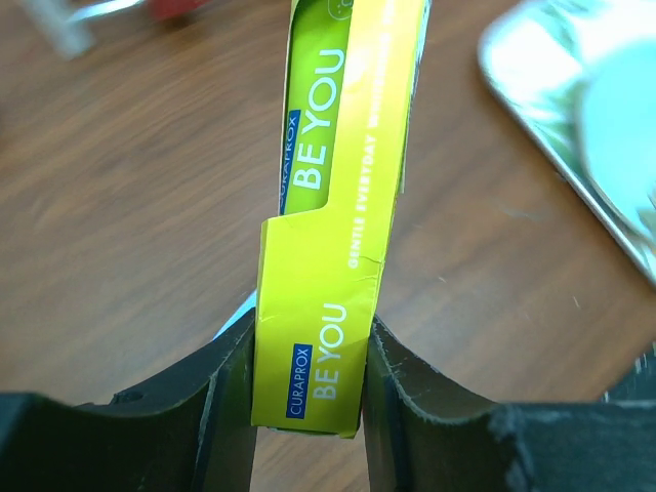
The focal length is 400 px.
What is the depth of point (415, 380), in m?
0.081
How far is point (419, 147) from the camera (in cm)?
34.3
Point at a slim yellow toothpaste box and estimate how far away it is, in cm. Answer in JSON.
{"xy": [354, 53], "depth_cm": 10.0}
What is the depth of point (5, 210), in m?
0.284
